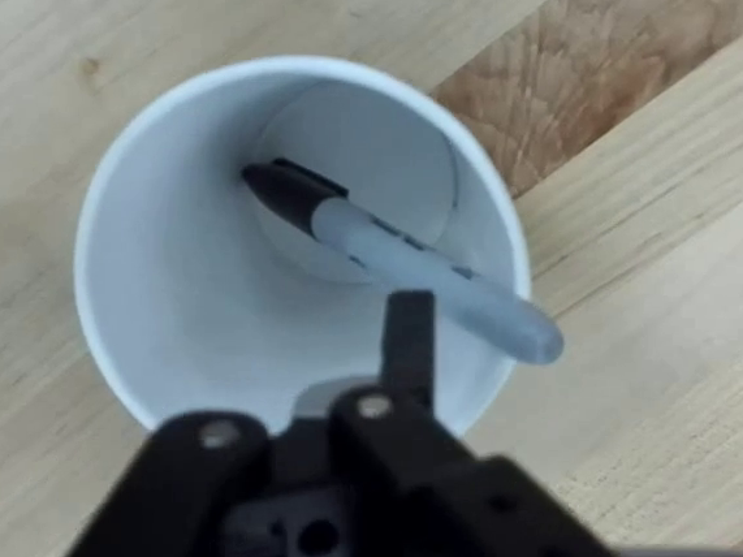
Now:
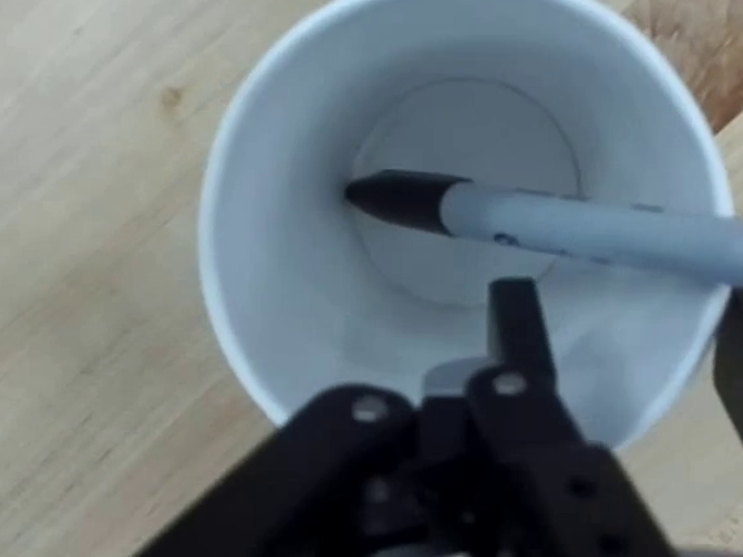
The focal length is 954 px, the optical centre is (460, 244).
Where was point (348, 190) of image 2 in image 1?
[244, 172]
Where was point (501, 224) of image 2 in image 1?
[355, 249]
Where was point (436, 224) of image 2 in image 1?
[308, 230]
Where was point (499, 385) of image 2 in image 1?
on the gripper
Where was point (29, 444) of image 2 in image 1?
out of view
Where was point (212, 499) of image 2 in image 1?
on the gripper
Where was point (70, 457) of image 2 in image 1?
out of view
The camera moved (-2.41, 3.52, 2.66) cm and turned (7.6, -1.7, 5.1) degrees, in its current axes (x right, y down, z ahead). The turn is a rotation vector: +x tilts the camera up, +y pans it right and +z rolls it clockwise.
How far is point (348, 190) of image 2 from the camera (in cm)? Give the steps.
Match in image 1: (244, 172)
Lens distortion: small
Corrected for the turn = (244, 172) rotated by (-7.6, 1.7, -5.1) degrees = (274, 317)
Parallax in y = 317 − 190 = 127 px
Pixels from centre = 317 − 244 = 73 px
Depth = (focal length × move down − pixels from centre × move ahead) / parallax = (954 × 3.52 − 73 × 2.66) / 127 = (3358.08 − 194.18) / 127 = 3163.9 / 127 = 24.9 cm
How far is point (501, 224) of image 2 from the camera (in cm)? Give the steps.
Match in image 1: (355, 249)
Lens distortion: small
Corrected for the turn = (355, 249) rotated by (-7.6, 1.7, -5.1) degrees = (389, 384)
Parallax in y = 384 − 224 = 160 px
Pixels from centre = 384 − 244 = 140 px
Depth = (focal length × move down − pixels from centre × move ahead) / parallax = (954 × 3.52 − 140 × 2.66) / 160 = (3358.08 − 372.4) / 160 = 2985.68 / 160 = 18.7 cm
